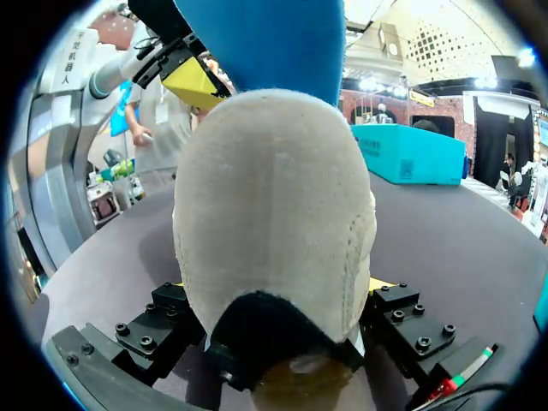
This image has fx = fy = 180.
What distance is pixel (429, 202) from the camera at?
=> 10.5 inches or so.
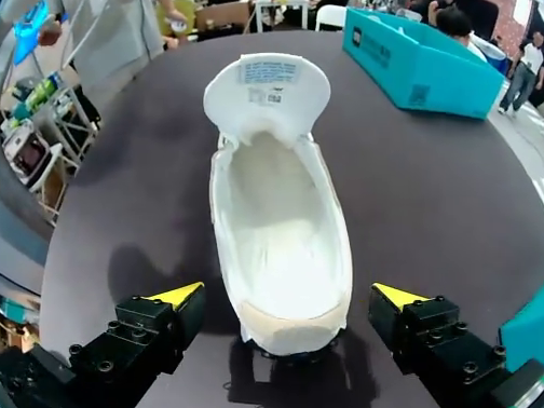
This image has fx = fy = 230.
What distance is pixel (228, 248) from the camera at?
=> 5.2 inches or so.
